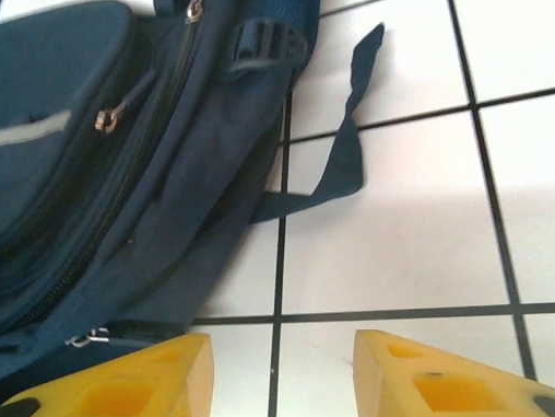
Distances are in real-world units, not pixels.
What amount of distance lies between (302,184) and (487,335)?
112 millimetres

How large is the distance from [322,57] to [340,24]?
0.028m

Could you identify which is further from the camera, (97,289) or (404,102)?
(404,102)

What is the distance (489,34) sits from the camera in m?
0.228

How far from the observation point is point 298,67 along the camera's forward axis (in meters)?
0.225

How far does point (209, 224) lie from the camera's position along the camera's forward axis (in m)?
0.209

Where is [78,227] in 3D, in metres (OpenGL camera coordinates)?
(-0.079, -0.007, -0.169)

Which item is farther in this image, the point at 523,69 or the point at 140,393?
the point at 523,69

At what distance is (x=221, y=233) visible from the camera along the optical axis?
8.44 inches

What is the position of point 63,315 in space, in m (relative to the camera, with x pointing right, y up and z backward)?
(-0.079, -0.040, -0.160)

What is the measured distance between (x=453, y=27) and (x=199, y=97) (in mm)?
151

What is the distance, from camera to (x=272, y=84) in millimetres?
210

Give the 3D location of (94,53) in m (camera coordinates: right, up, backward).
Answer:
(-0.086, 0.073, -0.200)

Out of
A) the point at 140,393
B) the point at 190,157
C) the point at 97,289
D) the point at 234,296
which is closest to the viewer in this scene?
the point at 140,393

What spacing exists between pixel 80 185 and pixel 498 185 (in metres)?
0.178

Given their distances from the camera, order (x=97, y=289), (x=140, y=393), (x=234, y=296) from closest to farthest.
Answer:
1. (x=140, y=393)
2. (x=97, y=289)
3. (x=234, y=296)

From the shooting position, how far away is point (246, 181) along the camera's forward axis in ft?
0.737

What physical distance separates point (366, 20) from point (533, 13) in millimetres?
92

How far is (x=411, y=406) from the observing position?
62 mm

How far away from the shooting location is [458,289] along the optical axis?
0.179 meters

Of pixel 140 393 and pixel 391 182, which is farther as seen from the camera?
pixel 391 182

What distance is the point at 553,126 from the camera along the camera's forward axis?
0.193m

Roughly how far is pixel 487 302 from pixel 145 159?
0.493 ft
